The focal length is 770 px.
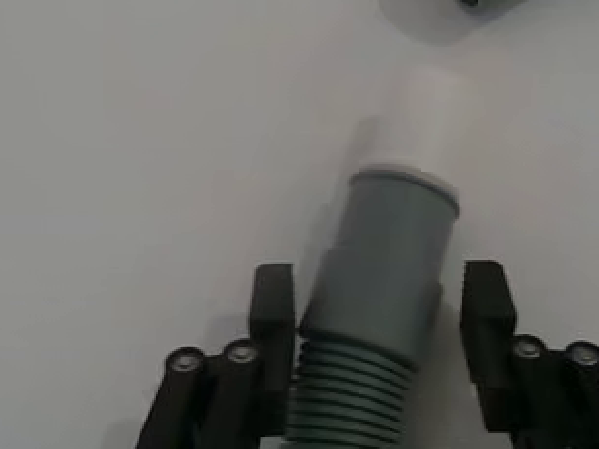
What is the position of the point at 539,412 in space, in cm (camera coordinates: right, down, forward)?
(3.9, 3.1, 12.3)

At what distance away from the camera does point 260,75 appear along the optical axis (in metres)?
0.18

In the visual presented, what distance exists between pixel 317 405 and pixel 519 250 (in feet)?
0.17

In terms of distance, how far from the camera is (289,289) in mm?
149

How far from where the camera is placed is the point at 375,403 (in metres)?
0.14

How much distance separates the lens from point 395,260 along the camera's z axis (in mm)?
148

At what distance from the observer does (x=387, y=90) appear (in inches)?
6.84

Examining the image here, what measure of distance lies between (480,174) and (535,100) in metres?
0.02

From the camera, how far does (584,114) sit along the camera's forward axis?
0.555ft

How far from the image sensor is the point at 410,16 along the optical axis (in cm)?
18.3

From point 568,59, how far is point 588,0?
0.063 feet

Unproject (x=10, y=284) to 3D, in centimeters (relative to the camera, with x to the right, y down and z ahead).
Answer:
(-5.8, 1.2, 15.8)

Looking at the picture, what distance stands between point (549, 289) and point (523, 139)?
35 millimetres

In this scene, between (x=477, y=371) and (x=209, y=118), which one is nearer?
(x=477, y=371)

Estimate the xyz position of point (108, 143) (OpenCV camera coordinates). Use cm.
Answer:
(-4.2, -1.8, 17.1)

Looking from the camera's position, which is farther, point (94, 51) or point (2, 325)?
point (94, 51)

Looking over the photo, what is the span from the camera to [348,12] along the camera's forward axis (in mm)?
184

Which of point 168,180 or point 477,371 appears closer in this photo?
point 477,371

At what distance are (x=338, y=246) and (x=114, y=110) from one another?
0.202 ft

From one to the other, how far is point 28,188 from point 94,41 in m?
0.04

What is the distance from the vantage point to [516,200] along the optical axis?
161mm
